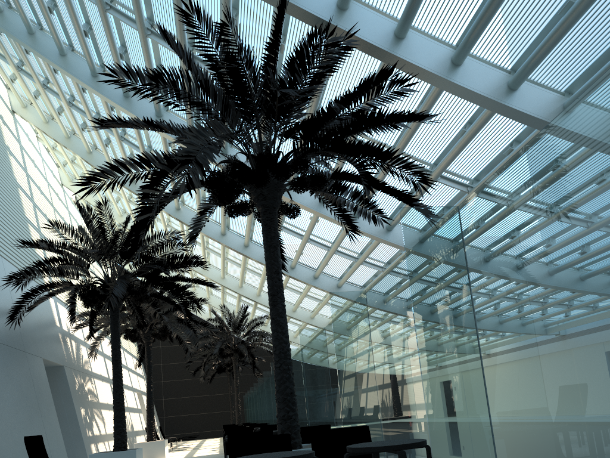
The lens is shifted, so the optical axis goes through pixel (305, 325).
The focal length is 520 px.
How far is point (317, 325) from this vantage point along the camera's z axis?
25696mm

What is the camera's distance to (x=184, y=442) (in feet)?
111

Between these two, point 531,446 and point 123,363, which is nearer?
point 531,446

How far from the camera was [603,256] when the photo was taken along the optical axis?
2.74 m

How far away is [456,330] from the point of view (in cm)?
409

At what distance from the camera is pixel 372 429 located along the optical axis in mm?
6722

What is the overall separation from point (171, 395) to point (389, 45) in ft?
104

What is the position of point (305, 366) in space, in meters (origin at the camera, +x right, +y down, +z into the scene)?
(0.02, 0.75, 9.62)

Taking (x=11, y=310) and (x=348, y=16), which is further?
(x=11, y=310)

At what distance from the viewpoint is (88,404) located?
688 inches

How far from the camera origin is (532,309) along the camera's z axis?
338 centimetres

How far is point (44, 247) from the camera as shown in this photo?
11272 mm

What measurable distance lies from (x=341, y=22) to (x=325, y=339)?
17.0ft

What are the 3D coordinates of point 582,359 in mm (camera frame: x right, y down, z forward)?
(1576, 194, 2952)

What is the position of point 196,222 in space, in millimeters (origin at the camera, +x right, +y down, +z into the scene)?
(-1926, -1833, 9251)

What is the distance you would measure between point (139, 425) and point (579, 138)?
88.0 ft

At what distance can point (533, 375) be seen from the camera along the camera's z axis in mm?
3420

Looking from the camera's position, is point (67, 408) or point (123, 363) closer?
point (67, 408)

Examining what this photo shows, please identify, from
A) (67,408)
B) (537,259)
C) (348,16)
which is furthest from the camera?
(67,408)

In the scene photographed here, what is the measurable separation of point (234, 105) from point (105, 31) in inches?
250

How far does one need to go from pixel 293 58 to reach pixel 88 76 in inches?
319

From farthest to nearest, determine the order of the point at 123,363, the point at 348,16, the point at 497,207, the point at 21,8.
the point at 123,363 > the point at 21,8 > the point at 348,16 > the point at 497,207

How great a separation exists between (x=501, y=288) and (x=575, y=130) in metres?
1.18
